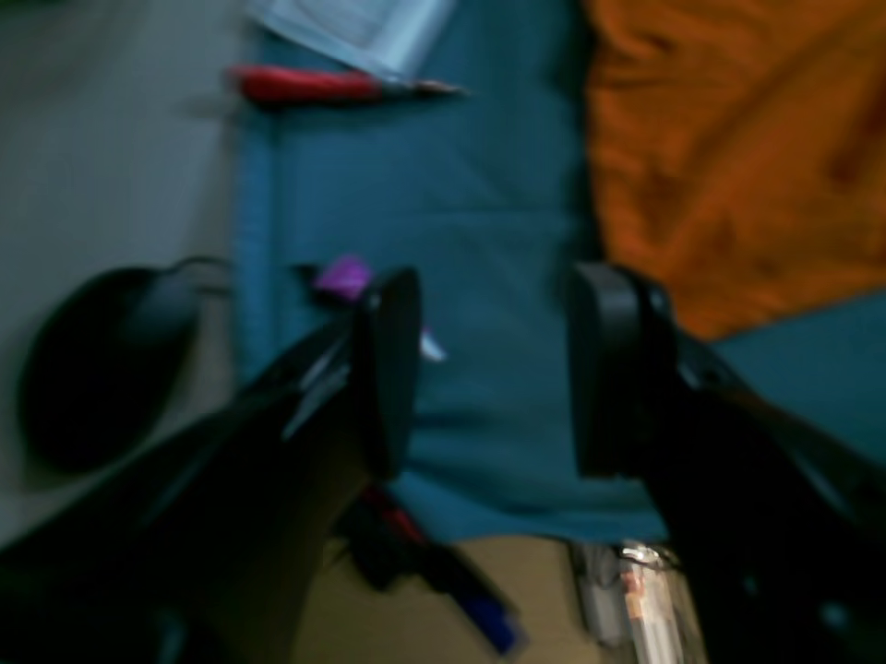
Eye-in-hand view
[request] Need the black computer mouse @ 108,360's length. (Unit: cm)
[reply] Roughly 11.2 centimetres
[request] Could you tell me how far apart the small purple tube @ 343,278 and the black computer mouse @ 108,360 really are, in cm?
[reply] Roughly 12.4 centimetres
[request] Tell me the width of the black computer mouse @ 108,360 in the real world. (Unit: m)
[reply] Roughly 0.074 metres
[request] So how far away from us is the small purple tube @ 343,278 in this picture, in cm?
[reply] Roughly 27.9 centimetres
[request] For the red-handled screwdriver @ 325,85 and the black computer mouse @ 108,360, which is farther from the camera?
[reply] The red-handled screwdriver
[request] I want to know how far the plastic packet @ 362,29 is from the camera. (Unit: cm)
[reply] Roughly 31.6 centimetres
